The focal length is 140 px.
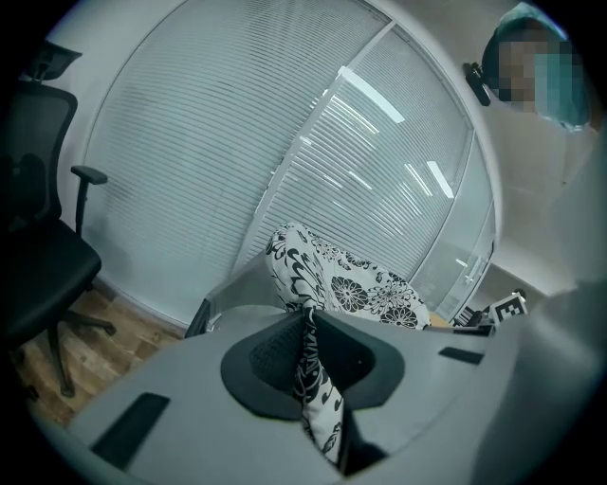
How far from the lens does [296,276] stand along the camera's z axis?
110 millimetres

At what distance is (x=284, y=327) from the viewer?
0.260 feet

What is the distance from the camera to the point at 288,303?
0.345ft

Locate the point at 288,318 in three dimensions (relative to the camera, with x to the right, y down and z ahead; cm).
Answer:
(-1.1, 5.3, 9.1)

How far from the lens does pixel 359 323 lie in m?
0.079

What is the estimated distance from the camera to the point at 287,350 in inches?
3.16

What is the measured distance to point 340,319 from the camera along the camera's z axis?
85 mm

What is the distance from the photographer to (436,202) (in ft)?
1.940

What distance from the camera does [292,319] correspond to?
0.090 meters

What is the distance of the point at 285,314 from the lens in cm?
9.6
